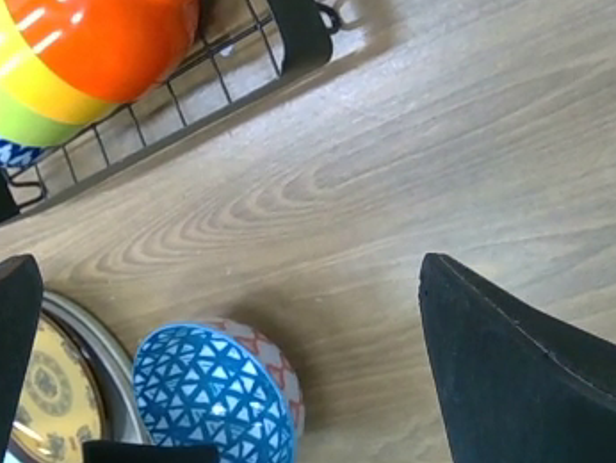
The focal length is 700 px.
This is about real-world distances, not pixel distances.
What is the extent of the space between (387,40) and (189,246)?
195mm

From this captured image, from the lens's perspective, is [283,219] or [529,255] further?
[283,219]

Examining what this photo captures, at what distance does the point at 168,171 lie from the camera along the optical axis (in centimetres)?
45.4

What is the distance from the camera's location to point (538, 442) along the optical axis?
92 mm

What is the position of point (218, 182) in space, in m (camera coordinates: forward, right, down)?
(0.438, -0.057, -0.031)

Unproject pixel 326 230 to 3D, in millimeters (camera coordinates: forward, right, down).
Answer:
(413, 10, -1)

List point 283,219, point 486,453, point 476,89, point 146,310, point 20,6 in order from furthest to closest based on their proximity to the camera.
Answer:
point 146,310 → point 283,219 → point 476,89 → point 20,6 → point 486,453

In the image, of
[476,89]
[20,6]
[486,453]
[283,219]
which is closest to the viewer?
[486,453]

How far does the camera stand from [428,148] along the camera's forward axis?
0.367 metres

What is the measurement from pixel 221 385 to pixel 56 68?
0.669 ft

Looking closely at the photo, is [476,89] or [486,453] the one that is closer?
[486,453]

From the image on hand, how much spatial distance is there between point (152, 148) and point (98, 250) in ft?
0.481

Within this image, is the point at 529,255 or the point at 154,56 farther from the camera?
the point at 529,255

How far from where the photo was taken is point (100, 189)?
1.603ft

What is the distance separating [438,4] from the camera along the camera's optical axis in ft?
1.114

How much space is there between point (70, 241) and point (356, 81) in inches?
10.60

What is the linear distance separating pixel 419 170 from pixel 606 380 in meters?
0.294

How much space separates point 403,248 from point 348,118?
0.078 metres

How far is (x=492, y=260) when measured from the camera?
37.1 centimetres

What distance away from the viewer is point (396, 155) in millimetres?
376

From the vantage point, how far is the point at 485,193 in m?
0.361

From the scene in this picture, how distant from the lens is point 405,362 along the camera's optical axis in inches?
16.41

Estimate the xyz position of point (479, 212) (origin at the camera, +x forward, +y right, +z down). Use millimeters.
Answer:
(366, 87, -10)
